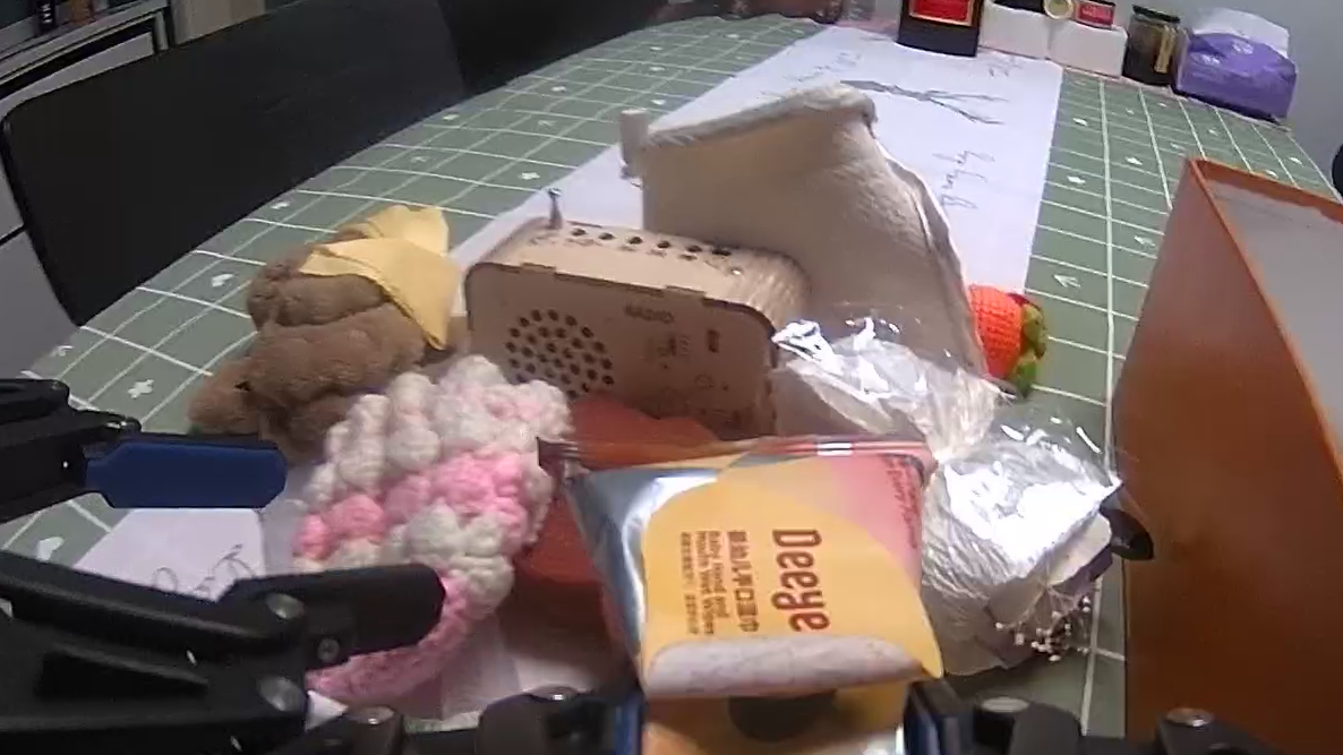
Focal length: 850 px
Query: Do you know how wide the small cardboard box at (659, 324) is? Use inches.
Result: 2.3
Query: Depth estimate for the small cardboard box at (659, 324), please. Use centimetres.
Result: 26.4
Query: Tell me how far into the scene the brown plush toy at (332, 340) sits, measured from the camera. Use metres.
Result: 0.266
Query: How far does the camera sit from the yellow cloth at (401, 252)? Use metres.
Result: 0.314
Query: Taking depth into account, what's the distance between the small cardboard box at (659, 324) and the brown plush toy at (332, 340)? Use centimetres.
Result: 11.9
